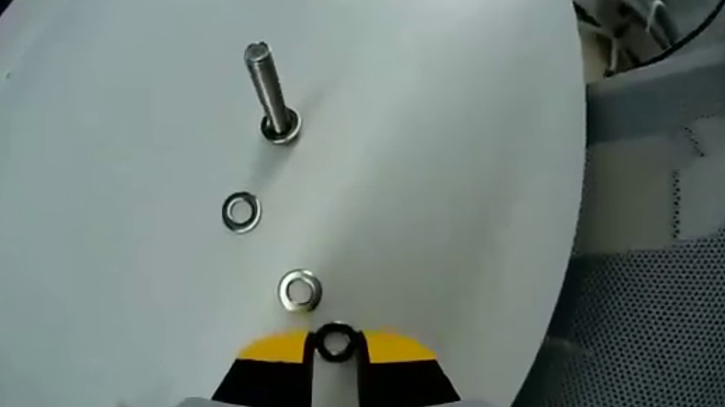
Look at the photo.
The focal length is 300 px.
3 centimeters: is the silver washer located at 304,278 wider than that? no
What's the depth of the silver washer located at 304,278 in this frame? 13.1 centimeters
